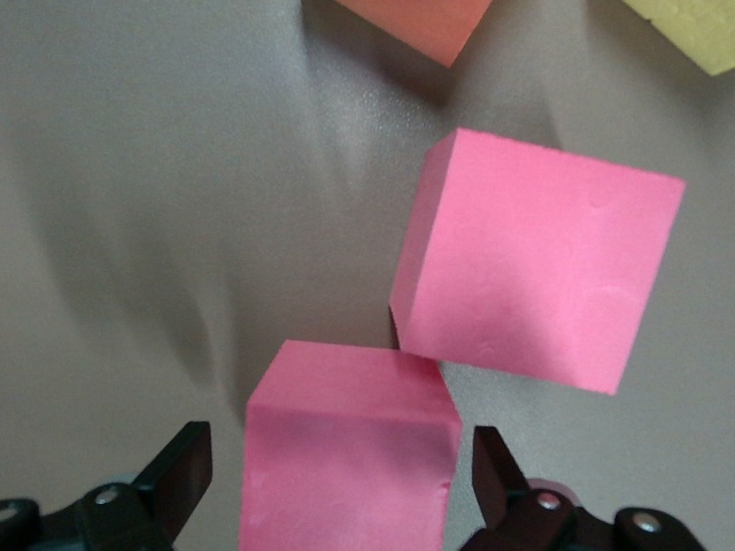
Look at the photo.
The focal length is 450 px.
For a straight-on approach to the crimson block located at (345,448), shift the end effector 0.00 m right and 0.02 m up.
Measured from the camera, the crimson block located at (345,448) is 0.12 m away.
